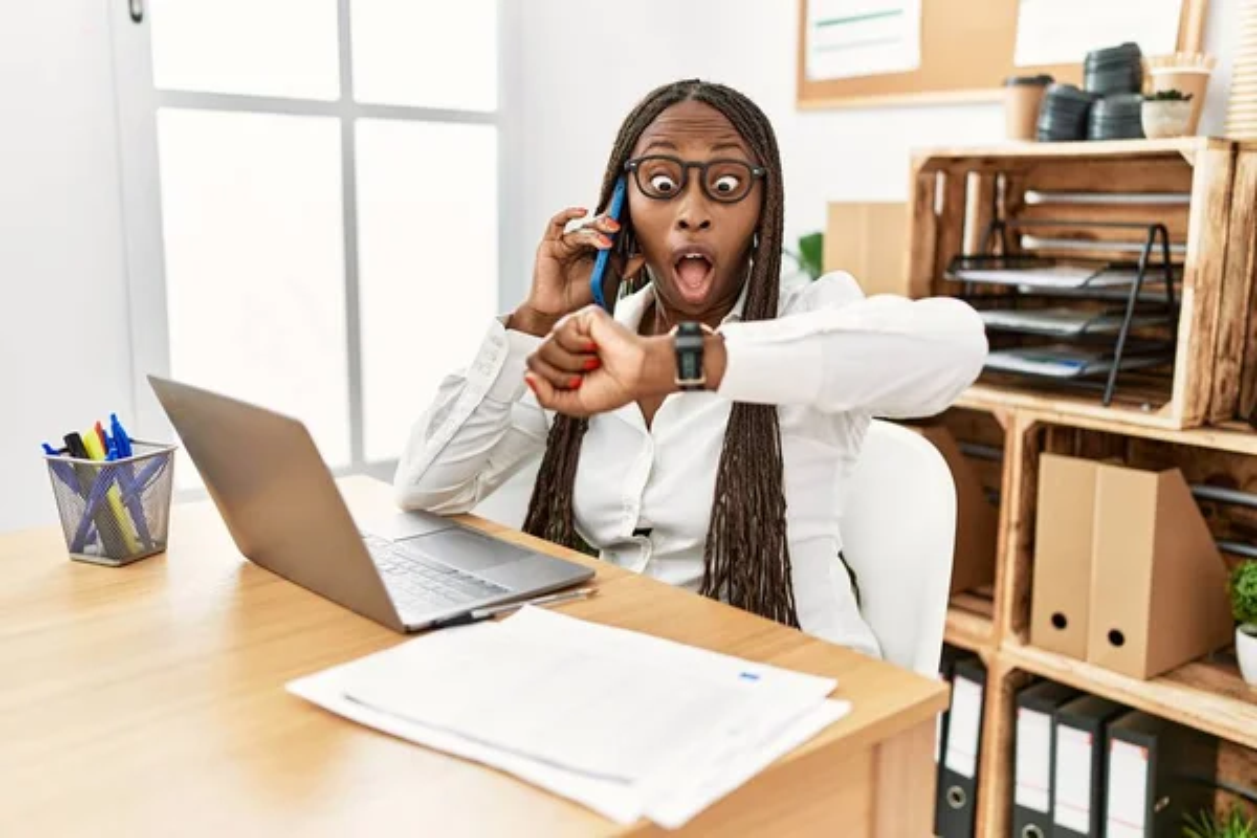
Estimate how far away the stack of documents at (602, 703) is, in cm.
81.7
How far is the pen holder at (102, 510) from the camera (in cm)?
120.3
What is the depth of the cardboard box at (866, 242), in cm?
211.7
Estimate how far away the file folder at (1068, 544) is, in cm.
184.1
